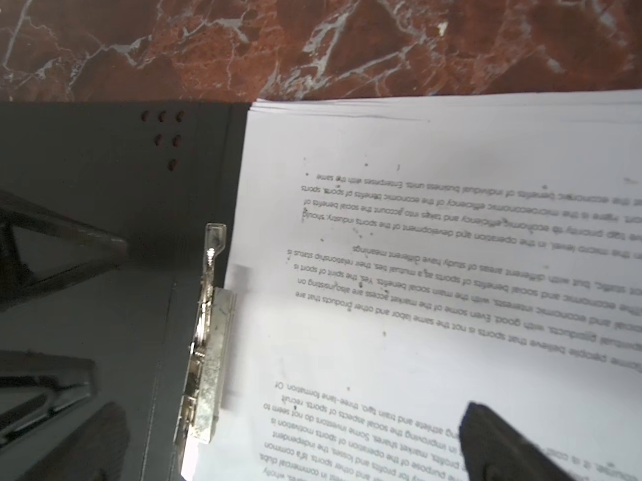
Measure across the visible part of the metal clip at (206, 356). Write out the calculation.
True size ≈ 13.3 cm
Edges: (189, 480), (225, 226)
Size in pixels = √((225 - 189)² + (480 - 226)²) = 257 px
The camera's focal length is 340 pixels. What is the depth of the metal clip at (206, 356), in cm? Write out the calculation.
Depth = focal length · true size / size in pixels = 340 · 13.3 / 257 = 17.6 cm
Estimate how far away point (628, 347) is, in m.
0.128
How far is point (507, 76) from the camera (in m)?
0.157
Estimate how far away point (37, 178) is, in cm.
25.8
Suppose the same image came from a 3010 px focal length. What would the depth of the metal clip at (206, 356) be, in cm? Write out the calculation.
Depth = focal length · true size / size in pixels = 3010 · 13.3 / 257 = 155.8 cm
